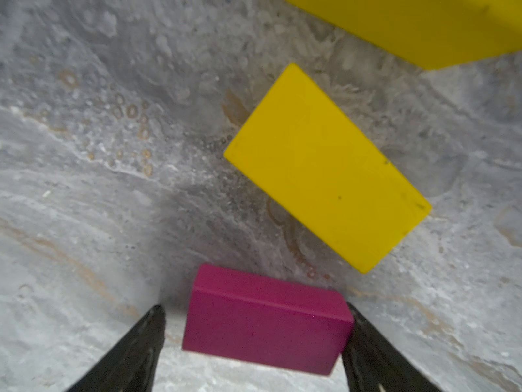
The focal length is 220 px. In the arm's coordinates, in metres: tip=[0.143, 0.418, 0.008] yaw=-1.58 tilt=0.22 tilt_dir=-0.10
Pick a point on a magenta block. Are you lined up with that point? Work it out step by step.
Magenta block: at (265, 326)
Going straight down, the gripper lands at: (256, 317)
Gap right in the image ≈ 0.003 m
Gap up in the image ≈ 0.008 m (as if seen from straight overhead; perspective puts the point's pixel below the landing spot)
Image right, in the arm's axes = (cos(yaw), sin(yaw)) = (cos(-1.58), sin(-1.58)) = (-0.009, -1.000)
Image up, in the arm's axes = (-sin(yaw), cos(yaw)) = (1.000, -0.009)
Move = gap right × image right + gap up × image up = 0.003 × (-0.009, -1.000) + 0.008 × (1.000, -0.009) = (0.008, -0.003) m
Target = tip + move = (0.143, 0.418) + (0.008, -0.003) = (0.151, 0.415) m
Distance to move = √(0.008² + (-0.003)²) = 0.009 m
Lined up (within 0.02 m)? 0.009 < 0.02, so yes
